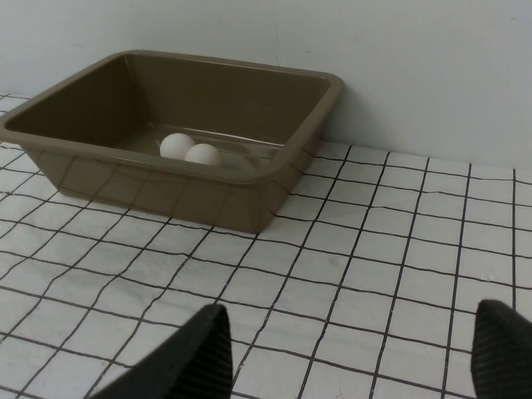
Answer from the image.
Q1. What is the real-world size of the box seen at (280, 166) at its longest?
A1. around 32.2 centimetres

